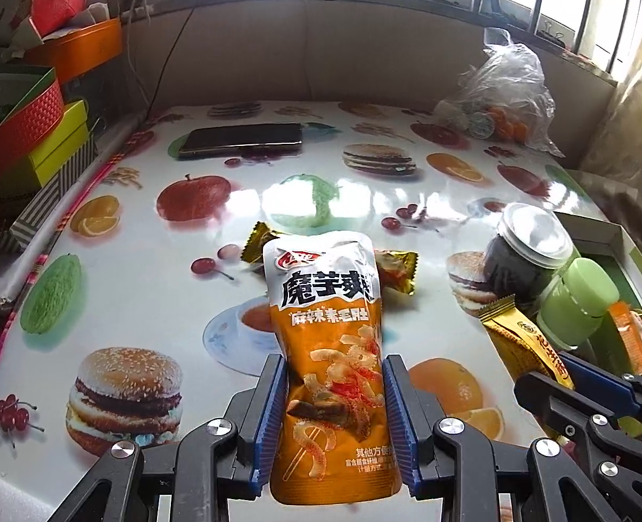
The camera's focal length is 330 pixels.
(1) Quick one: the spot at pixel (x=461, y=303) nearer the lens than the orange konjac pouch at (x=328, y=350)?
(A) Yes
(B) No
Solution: (B)
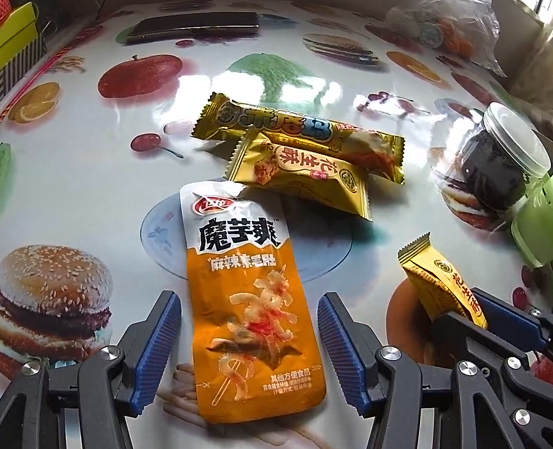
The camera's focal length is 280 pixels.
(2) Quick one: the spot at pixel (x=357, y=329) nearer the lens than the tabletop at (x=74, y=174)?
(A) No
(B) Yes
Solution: (B)
